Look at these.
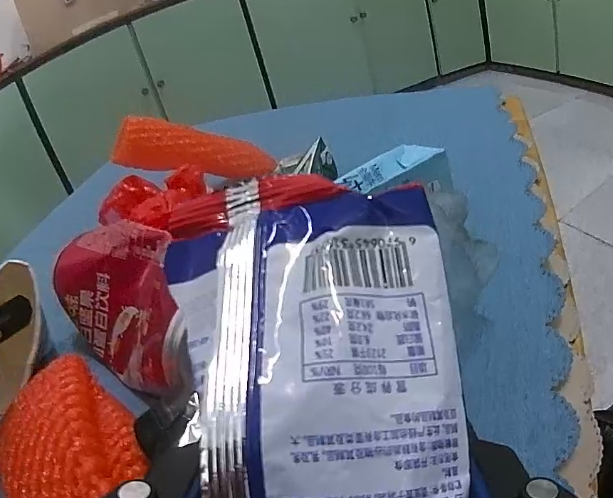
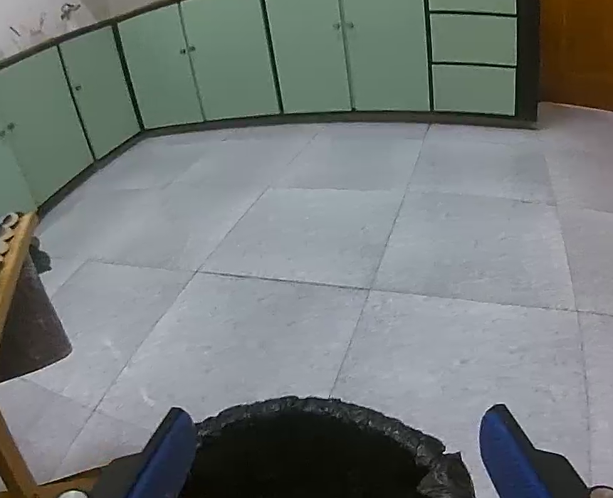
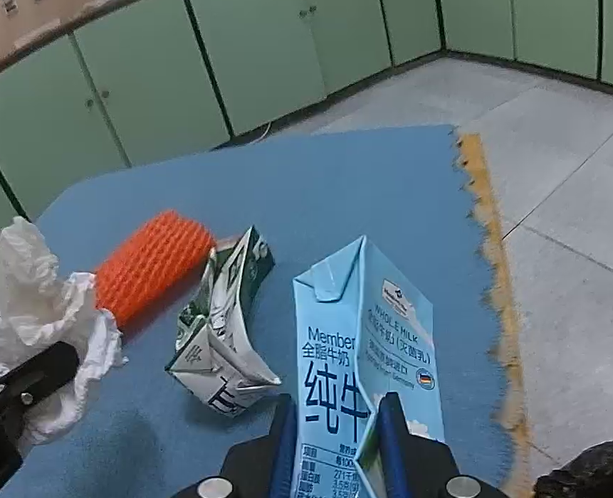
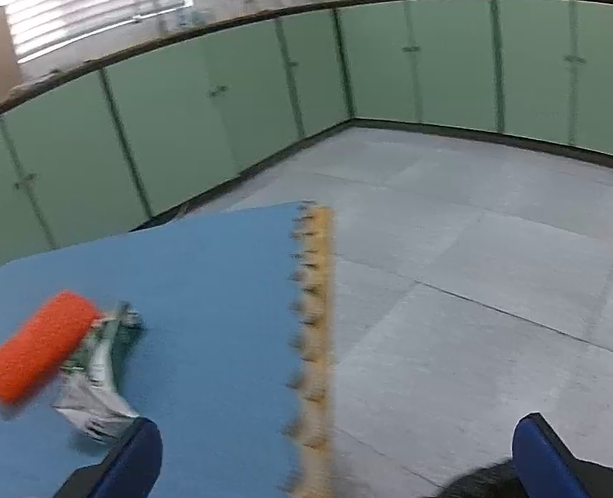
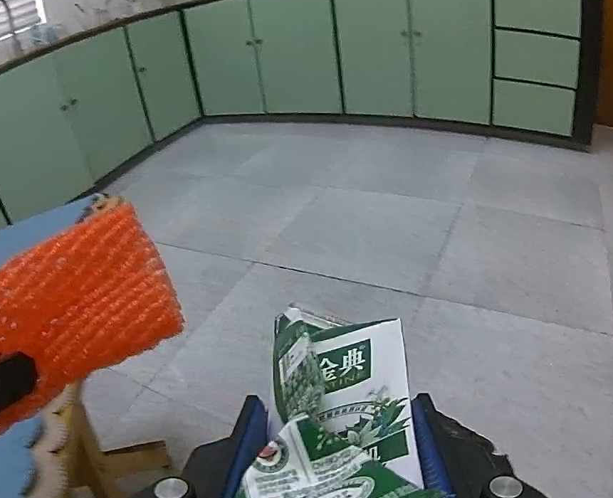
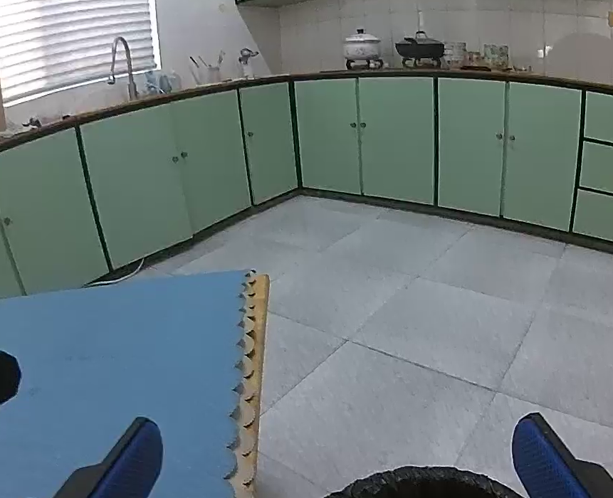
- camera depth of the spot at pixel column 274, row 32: 2959 mm
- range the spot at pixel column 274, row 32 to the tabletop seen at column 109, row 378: 3058 mm
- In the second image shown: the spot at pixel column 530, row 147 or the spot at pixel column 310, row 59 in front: The spot at pixel column 530, row 147
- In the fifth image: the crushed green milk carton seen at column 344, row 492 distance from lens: 74 mm
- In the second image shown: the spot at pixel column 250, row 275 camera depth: 1102 mm
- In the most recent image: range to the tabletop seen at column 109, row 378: 448 mm
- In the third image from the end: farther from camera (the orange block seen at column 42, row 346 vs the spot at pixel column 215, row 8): The spot at pixel column 215, row 8
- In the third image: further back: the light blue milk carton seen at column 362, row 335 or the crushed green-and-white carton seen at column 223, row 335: The crushed green-and-white carton
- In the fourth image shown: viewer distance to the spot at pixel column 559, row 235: 1194 mm
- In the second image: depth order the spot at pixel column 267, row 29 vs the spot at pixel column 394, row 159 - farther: The spot at pixel column 267, row 29
